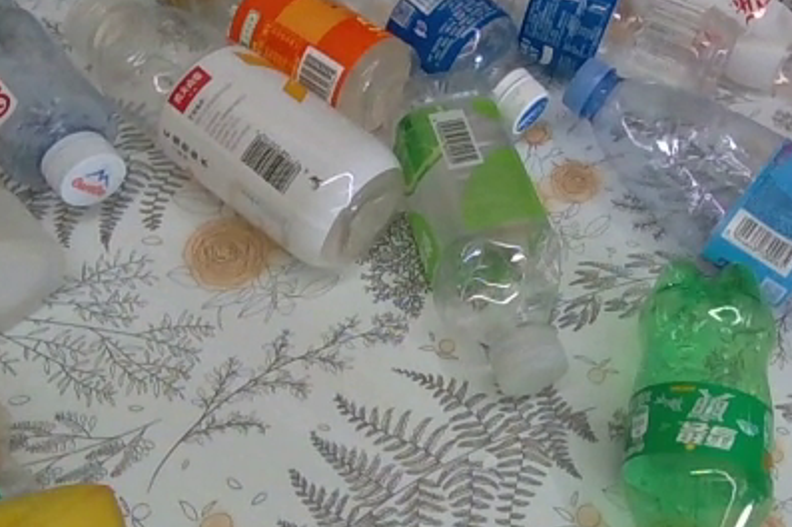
Across the image, toward the green bottle, which way does the white cap located at (82, 168) need to go? Left or right?
Answer:
right
Lateral alignment with the orange-and-white label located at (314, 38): which direction should the gripper move?
Answer:
left
On screen, must the green bottle move down or up to reach the white cap located at (82, 168)?
Answer:
up
Is the orange-and-white label down or up from the white cap located at (82, 168) as it appears in the image?
Answer:
up
